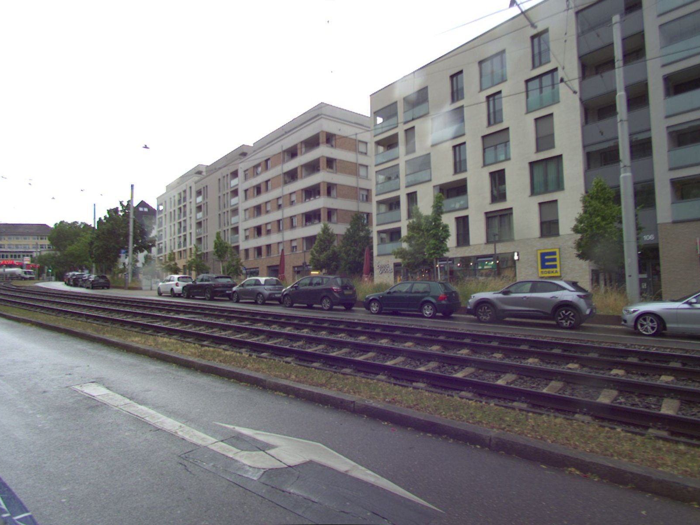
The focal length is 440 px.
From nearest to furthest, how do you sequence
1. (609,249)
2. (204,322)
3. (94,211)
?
(204,322), (609,249), (94,211)

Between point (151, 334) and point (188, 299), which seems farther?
point (188, 299)

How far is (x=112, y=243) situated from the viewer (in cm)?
4802

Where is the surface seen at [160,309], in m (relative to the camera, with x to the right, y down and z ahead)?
(-8.77, 2.10, 19.88)

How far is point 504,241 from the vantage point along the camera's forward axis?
32299 mm

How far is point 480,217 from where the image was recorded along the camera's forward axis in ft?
110

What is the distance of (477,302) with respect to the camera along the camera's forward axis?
1566cm

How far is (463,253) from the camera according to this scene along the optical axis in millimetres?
34641

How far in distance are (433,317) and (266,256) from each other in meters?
44.9

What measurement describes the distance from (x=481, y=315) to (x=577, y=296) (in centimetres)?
307

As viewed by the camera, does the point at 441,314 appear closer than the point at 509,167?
Yes

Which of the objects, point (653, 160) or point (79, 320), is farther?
point (653, 160)

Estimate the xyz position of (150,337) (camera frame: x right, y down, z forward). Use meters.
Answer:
(-4.34, 1.60, 9.33)

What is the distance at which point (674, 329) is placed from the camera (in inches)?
484

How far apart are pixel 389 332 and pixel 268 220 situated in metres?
48.6

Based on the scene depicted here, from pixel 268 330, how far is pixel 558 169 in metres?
25.0

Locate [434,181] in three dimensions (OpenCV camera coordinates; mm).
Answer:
(7089, -6598, 36996)

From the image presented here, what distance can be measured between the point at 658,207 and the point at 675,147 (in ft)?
12.6

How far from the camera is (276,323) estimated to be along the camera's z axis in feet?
48.4

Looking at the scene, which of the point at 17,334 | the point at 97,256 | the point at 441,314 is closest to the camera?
the point at 17,334

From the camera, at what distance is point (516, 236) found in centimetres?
3126

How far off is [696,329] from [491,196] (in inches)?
875

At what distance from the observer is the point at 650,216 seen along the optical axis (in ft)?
83.1
